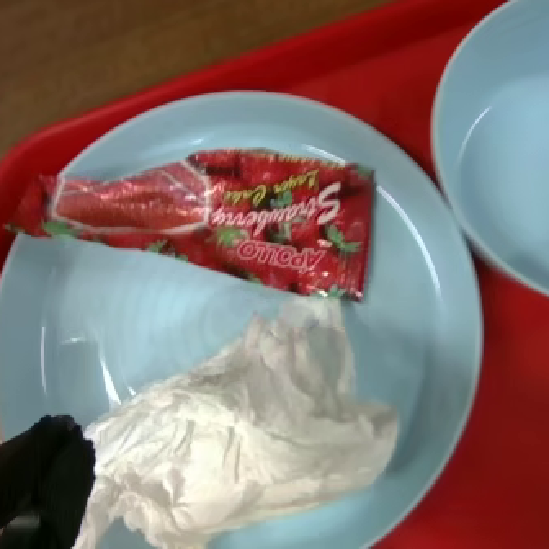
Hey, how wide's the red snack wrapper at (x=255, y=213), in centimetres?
4.3
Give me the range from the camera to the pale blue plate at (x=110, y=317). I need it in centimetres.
21.5
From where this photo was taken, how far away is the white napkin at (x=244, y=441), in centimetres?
15.4
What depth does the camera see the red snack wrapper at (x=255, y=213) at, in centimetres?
21.2
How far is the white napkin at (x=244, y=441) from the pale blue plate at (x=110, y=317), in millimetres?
95
